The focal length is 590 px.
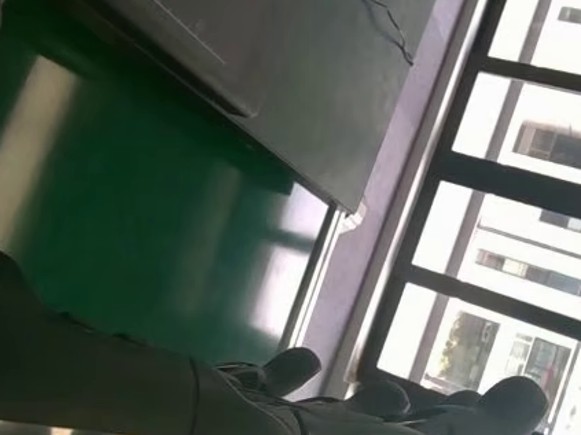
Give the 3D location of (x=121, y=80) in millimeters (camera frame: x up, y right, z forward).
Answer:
(99, -120, 460)

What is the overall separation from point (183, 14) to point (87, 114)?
0.100 metres

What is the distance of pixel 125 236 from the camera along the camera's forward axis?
508 mm

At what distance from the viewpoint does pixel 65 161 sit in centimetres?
44.1

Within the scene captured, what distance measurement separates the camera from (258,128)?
1.850 feet

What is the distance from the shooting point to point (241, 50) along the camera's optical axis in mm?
470

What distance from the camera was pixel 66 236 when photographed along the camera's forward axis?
46.0 centimetres

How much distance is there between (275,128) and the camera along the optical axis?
1.913ft

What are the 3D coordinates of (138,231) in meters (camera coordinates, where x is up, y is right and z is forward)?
(-0.012, -0.123, 0.518)

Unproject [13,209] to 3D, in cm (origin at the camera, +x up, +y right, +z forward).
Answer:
(0.5, -17.8, 41.9)

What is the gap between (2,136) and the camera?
399mm

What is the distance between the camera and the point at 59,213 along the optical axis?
450mm

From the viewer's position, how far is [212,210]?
58.7cm
